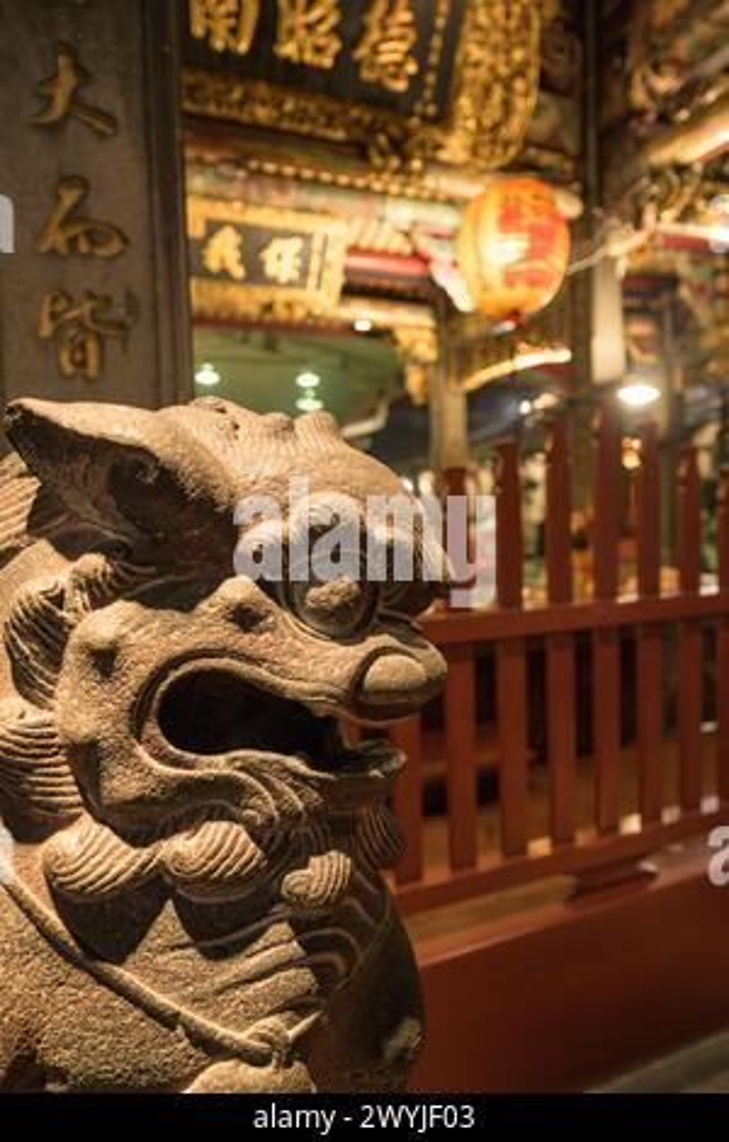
Q: Please determine how far apart the spot at pixel column 681, row 83 and the red paper lantern at column 513, row 246 are.
A: about 1.35 m
Q: Please determine how far apart the red wooden railing post at column 608, row 637 and the spot at pixel column 71, row 858 are.
A: about 1.39 m
Q: Please determine how far apart the spot at pixel column 91, row 372 and the spot at pixel column 509, row 52 are.
A: about 3.14 m
